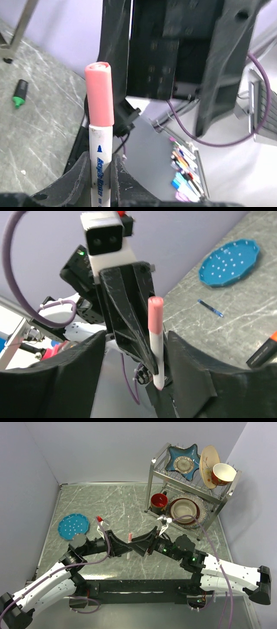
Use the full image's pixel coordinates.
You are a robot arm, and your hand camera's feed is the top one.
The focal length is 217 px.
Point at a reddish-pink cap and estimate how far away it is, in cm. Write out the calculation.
Position in the image: (100, 95)
Endpoints: (97, 62), (102, 126)
Size in the image = sqrt((102 - 97)**2 + (126 - 62)**2) = 64 px
Physical size ~ 3.1 cm
Distance from the camera = focal length * physical size / size in the image = 217 * 3.1 / 64 = 10.5 cm
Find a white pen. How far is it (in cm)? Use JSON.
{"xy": [100, 186], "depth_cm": 12.9}
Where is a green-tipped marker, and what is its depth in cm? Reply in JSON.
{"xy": [19, 93], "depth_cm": 49.6}
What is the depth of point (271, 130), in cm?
67.6
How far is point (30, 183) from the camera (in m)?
0.403
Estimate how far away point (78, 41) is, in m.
0.711
